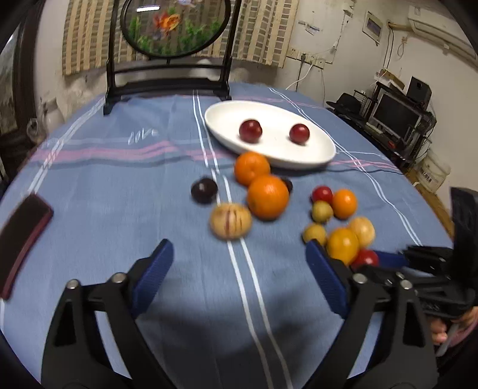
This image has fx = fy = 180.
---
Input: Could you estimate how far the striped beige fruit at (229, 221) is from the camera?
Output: 15.5 cm
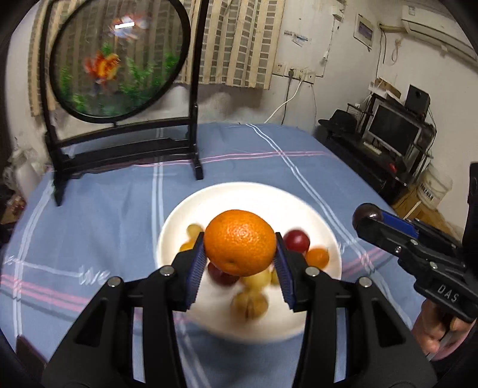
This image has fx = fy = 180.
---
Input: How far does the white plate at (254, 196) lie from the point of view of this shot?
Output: 32.2 cm
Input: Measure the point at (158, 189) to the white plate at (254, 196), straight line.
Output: 18.3 cm
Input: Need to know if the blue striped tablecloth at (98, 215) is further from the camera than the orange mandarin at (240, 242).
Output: Yes
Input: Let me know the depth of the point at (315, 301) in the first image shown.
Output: 13.4 cm
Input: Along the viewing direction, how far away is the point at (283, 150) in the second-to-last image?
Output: 31.2 cm
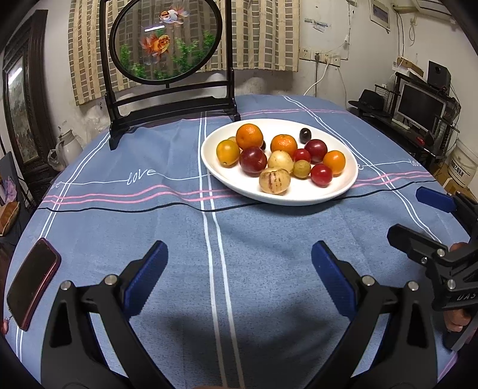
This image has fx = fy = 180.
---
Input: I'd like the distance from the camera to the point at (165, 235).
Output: 19.5 cm
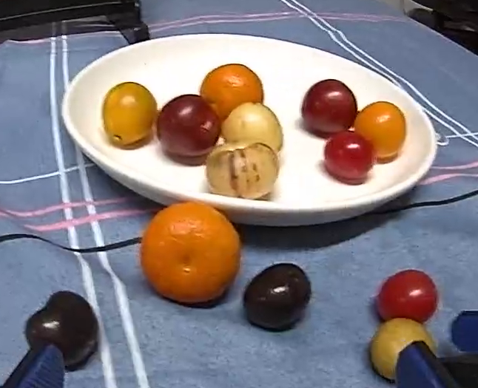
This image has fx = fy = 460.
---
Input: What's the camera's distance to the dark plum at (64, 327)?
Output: 16.1 cm
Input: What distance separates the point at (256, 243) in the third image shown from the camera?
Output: 18.7 cm
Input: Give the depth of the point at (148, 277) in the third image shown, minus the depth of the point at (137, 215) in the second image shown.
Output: -19.2 cm
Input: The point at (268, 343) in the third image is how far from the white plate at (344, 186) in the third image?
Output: 20.4 cm
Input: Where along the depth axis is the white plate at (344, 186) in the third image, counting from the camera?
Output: 21.7 cm
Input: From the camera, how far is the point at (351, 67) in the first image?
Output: 106.2 cm
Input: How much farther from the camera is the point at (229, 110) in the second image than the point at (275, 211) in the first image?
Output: 83.3 cm
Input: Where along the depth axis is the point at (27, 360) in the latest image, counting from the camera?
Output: 9.6 cm
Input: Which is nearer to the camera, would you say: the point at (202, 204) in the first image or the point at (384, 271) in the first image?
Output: The point at (384, 271) in the first image
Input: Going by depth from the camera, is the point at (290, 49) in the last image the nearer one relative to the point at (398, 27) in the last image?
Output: Yes
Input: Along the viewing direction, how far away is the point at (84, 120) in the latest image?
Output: 27.8 cm
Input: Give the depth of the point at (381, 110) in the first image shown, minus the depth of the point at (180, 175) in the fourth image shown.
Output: 84.3 cm
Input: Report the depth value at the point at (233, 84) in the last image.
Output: 29.0 cm
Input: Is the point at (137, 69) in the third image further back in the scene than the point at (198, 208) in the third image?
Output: Yes
